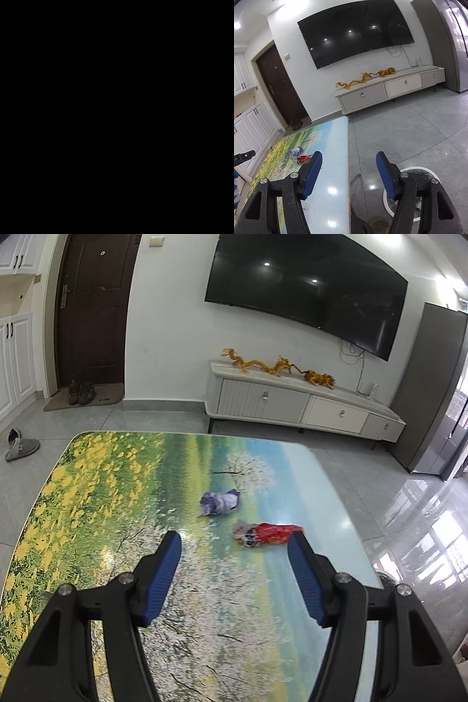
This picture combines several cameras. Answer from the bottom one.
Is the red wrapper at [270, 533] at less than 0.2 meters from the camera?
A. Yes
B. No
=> B
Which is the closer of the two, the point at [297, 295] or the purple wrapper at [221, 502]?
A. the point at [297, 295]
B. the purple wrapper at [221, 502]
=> B
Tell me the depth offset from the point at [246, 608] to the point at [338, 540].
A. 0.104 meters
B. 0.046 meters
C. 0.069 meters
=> A
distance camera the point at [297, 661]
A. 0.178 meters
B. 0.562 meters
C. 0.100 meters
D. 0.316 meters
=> A
